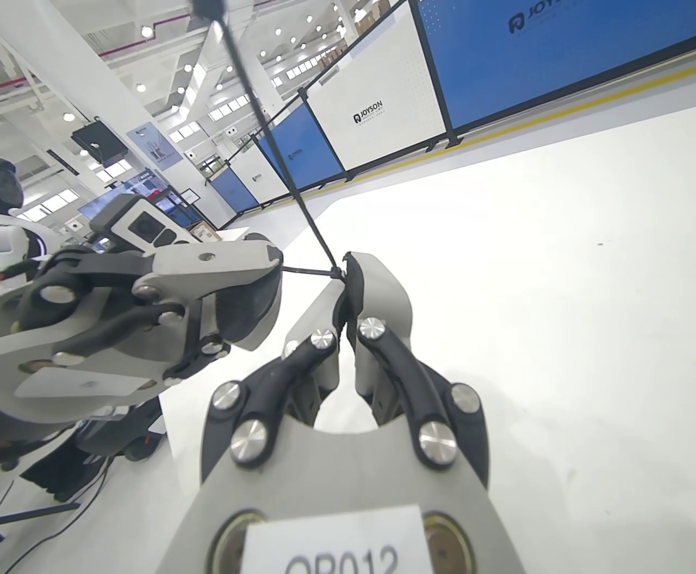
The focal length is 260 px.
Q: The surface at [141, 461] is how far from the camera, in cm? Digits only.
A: 134.6
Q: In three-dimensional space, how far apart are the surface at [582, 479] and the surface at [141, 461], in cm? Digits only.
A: 203.4
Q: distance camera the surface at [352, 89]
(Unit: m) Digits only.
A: 2.312
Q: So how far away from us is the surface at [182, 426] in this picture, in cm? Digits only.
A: 30.1
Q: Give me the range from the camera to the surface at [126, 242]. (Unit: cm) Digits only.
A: 16.2
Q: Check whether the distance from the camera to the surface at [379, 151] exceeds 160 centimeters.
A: yes
